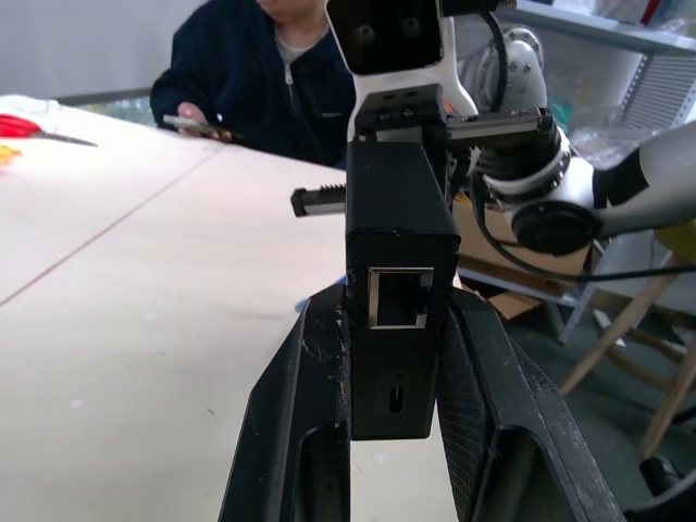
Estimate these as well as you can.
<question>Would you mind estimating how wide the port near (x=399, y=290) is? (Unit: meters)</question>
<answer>0.012m</answer>
